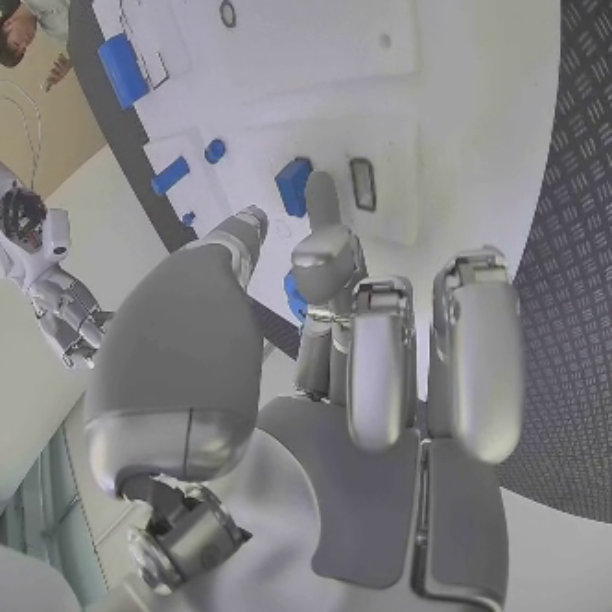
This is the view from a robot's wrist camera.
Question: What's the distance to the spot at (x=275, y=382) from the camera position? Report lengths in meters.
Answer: 1.025 m, roughly.

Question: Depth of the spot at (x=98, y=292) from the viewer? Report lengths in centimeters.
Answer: It's roughly 122.7 cm from the lens.

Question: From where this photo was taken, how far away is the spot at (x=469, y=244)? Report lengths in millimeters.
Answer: Its depth is about 99 mm.

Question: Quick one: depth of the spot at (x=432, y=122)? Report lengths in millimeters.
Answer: Looks like 76 mm.

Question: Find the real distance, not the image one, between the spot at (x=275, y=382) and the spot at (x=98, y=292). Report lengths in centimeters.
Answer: Close to 120.7 cm.

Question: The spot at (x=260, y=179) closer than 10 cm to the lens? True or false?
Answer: false

